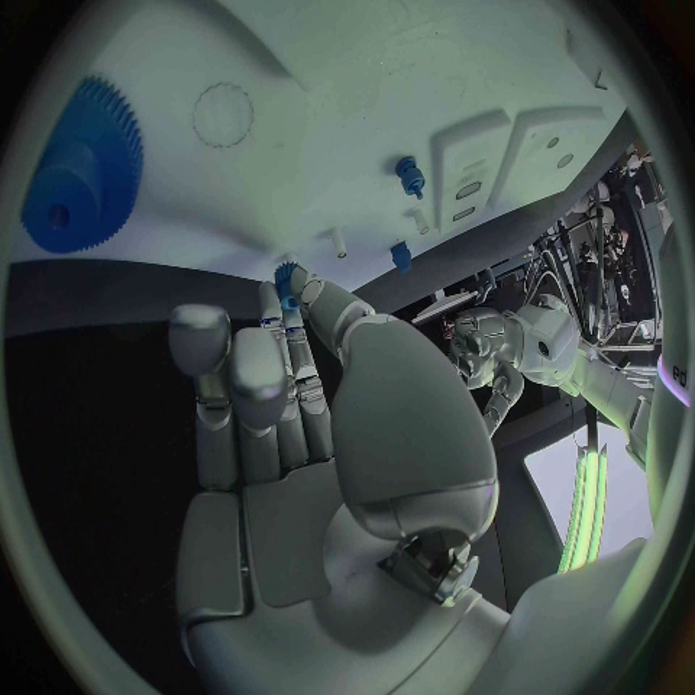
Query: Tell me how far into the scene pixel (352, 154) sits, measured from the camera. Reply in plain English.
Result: Somewhere near 8.2cm.
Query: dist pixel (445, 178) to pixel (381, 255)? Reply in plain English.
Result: approx 11.5cm
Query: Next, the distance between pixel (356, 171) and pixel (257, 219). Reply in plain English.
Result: Just about 6.2cm.
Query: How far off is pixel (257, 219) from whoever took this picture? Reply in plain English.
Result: Roughly 10.0cm.
